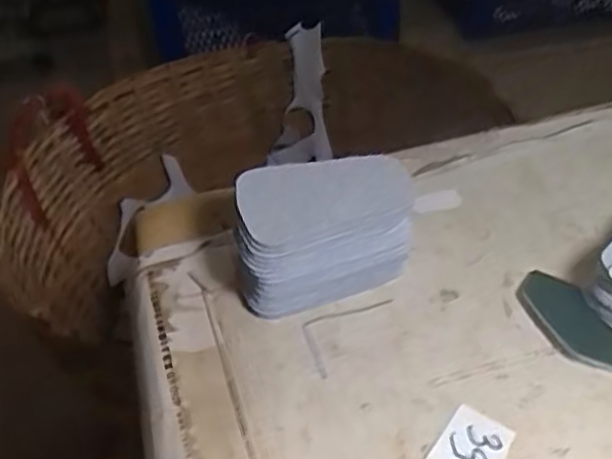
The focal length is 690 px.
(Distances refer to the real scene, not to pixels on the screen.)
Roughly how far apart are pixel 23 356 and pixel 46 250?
3.491 feet

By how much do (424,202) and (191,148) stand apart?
0.90 metres

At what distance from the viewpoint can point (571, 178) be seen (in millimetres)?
501

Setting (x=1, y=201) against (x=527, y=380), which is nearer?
(x=527, y=380)

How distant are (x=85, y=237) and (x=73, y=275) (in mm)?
95

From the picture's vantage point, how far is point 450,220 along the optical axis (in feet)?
1.57

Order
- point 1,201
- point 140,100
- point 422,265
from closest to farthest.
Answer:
1. point 422,265
2. point 1,201
3. point 140,100

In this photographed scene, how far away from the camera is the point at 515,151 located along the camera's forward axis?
1.743 ft

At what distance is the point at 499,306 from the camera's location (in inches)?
16.60

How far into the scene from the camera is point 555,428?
0.35m

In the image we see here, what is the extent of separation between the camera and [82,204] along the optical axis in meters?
1.23

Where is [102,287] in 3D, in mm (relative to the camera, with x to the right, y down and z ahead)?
(-368, 105, 1257)

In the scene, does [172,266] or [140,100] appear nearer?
[172,266]

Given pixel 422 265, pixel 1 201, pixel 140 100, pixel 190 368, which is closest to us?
pixel 190 368

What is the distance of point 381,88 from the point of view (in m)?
1.26

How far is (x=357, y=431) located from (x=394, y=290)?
0.346 feet

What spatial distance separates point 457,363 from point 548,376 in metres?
0.05

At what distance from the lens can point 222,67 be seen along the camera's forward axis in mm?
1276

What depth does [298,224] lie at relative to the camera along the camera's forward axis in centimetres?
40.2

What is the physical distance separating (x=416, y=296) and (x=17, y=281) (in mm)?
772

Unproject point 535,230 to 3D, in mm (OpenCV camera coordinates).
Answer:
(155, 0, 467)

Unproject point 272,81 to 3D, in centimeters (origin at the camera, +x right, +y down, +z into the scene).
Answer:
(-6.4, -27.8, 130.5)

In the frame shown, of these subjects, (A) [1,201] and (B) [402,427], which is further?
(A) [1,201]
